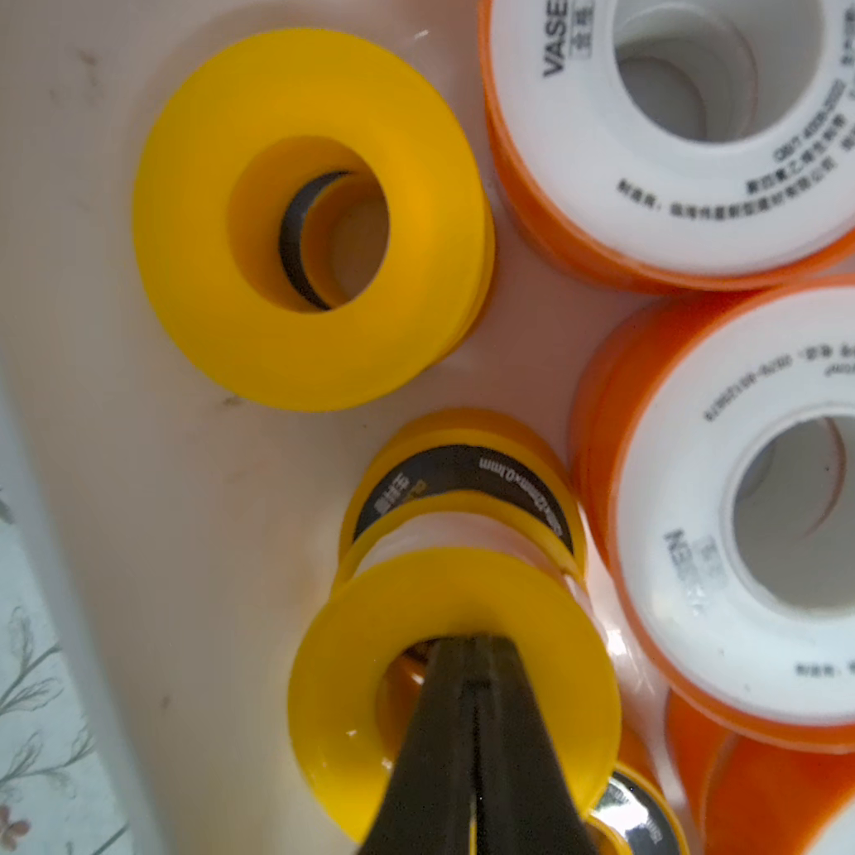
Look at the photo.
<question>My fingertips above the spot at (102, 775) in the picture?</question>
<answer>yes</answer>
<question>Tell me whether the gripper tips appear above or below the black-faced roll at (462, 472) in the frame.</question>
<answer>below</answer>
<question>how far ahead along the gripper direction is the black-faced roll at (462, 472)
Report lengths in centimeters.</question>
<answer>2.8 centimeters</answer>
